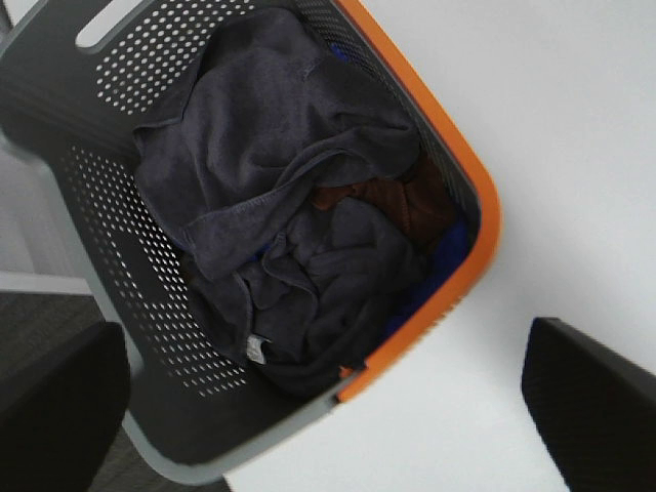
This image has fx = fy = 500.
Estimate depth: the dark grey towel @ [278, 196].
A: 58.5 cm
B: 37.1 cm
B
Looking at this photo, what's the depth of the spot at [486, 211]?
A: 7.0 cm
B: 25.8 cm
C: 13.5 cm
B
Could you estimate how far the spot at [596, 49] is from the camera?
A: 22.3 cm
B: 11.3 cm
C: 43.8 cm
D: 86.2 cm
C
how far away is the spot at [486, 211] from the dark grey towel @ [278, 196]
A: 16.3 cm
B: 23.7 cm
A
Determine the additional camera distance of the spot at [565, 35] over the spot at [83, 408].
A: 22.7 cm
B: 35.0 cm
B
From the spot at [565, 35], how far is the spot at [69, 60]?
A: 99.4 cm
B: 28.4 cm
C: 65.4 cm
D: 43.1 cm
D
Need depth of the spot at [69, 60] from the camera.
A: 43.6 cm
B: 9.3 cm
C: 4.3 cm
D: 20.1 cm
A
Next, the distance between the spot at [235, 362] and the spot at [596, 49].
A: 8.6 cm
B: 88.3 cm
C: 40.7 cm
D: 18.7 cm
C
